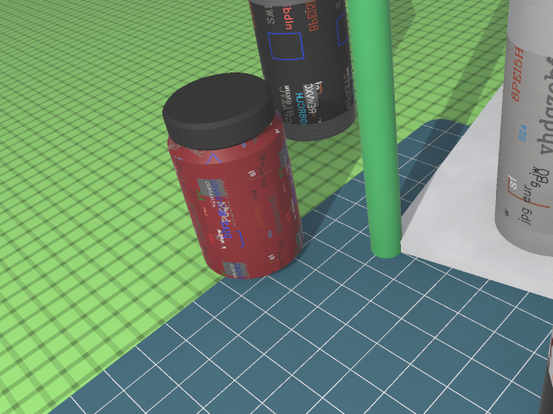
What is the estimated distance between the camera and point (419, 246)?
1.094ft

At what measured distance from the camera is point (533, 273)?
0.304 metres

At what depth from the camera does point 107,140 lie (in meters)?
0.511

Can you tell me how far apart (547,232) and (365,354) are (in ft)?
0.361

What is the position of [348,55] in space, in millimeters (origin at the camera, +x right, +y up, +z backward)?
(52, 110, -436)

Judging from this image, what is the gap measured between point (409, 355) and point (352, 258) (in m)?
0.075

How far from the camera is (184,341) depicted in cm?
31.8

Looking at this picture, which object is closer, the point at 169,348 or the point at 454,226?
the point at 169,348

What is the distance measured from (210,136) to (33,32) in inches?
23.37

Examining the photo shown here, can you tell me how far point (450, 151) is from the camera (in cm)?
41.3

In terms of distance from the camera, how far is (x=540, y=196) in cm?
29.2

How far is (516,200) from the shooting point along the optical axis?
30.5 cm

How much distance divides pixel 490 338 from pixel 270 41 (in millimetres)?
242

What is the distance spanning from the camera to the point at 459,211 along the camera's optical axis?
35.0 cm

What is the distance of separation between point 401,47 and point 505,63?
290 millimetres

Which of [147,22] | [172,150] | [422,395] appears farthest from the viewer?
[147,22]

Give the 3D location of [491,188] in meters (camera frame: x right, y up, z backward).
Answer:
(0.129, 0.011, -0.362)

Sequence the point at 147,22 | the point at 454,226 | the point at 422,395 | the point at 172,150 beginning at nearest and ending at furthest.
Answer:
the point at 422,395, the point at 172,150, the point at 454,226, the point at 147,22

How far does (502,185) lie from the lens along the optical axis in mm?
312

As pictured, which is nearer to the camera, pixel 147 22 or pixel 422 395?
pixel 422 395

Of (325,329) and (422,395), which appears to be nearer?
(422,395)

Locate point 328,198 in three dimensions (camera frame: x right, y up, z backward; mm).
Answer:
(34, 5, -394)

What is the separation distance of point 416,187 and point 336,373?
15.0 centimetres
